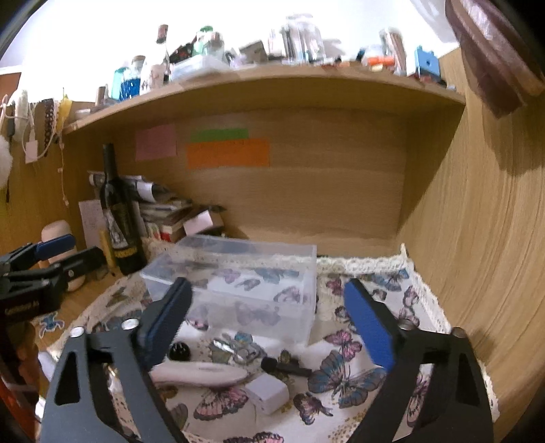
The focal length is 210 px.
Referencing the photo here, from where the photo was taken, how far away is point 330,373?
19.8cm

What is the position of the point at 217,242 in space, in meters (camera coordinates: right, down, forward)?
(-0.098, 0.032, 0.402)

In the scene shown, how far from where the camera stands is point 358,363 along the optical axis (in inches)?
8.07

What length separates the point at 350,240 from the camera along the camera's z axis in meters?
0.477

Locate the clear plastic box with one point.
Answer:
[238,283]

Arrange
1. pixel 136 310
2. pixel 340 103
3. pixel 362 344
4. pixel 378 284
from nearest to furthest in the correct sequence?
pixel 362 344 < pixel 136 310 < pixel 340 103 < pixel 378 284

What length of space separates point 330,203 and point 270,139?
0.194m

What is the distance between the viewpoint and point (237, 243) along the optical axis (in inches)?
15.42

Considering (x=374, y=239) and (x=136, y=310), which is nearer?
(x=136, y=310)

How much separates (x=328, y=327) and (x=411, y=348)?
0.248m

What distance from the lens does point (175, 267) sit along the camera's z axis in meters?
0.411

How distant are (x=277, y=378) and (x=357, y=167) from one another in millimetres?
417

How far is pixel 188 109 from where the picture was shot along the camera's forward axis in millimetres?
345

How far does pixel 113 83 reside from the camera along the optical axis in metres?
0.310

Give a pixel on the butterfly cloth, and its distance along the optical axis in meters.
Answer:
[344,371], 0.198 meters

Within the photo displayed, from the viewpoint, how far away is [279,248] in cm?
38.0

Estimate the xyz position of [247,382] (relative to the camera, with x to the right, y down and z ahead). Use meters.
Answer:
(-0.023, 0.180, 0.193)

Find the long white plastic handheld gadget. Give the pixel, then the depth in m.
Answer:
(198, 373), 0.180 m

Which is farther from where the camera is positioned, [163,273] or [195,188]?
[195,188]

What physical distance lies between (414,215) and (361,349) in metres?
0.287
